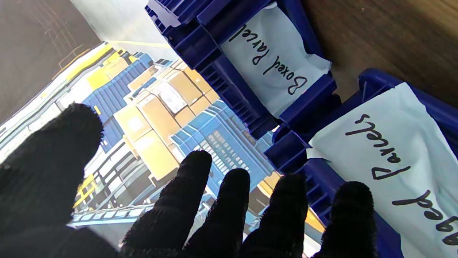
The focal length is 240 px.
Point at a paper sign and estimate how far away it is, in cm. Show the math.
Position in the image: (280, 70)
Opposite edges: (247, 83), (300, 35)
Apparent size = √((300 − 247)² + (83 − 35)²) = 72 px
Real size ≈ 8.5 cm
Depth = focal length × real size ÷ apparent size = 240 × 8.5 ÷ 72 = 28.3 cm
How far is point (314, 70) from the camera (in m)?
0.314
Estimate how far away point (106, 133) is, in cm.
56.5
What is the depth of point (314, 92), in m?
0.250
